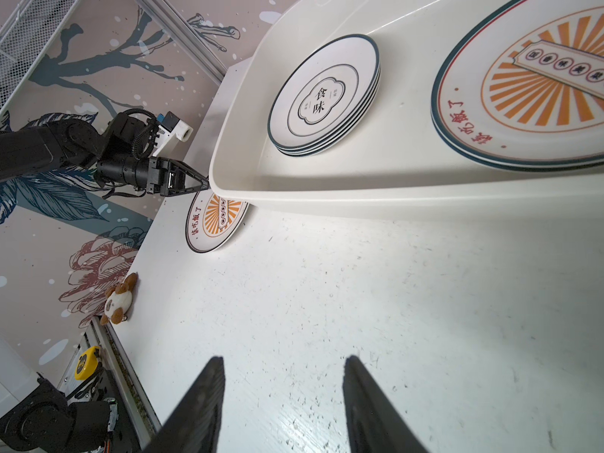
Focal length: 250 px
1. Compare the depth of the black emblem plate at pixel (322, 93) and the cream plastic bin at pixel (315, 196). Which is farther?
black emblem plate
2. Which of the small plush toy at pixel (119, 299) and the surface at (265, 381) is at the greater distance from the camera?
small plush toy at pixel (119, 299)
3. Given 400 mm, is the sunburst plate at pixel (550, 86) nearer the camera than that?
Yes
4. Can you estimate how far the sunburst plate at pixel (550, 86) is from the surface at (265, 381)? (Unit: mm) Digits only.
372
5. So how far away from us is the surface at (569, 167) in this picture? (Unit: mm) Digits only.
196
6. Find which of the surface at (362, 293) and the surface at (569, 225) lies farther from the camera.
surface at (362, 293)
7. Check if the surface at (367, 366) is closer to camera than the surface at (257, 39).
Yes
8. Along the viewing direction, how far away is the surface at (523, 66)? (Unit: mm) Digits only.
245
